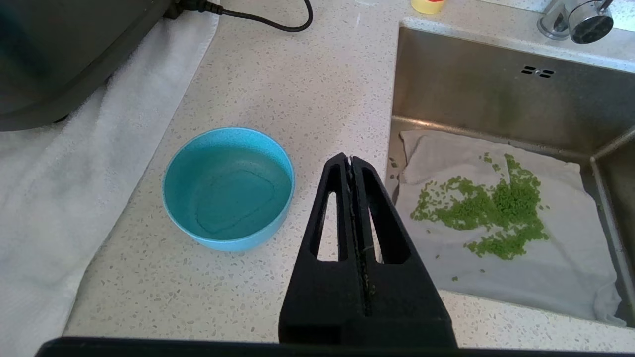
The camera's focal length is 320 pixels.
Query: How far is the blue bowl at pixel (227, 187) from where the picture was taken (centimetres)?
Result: Around 31.6 cm
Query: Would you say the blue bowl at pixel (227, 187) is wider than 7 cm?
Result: Yes
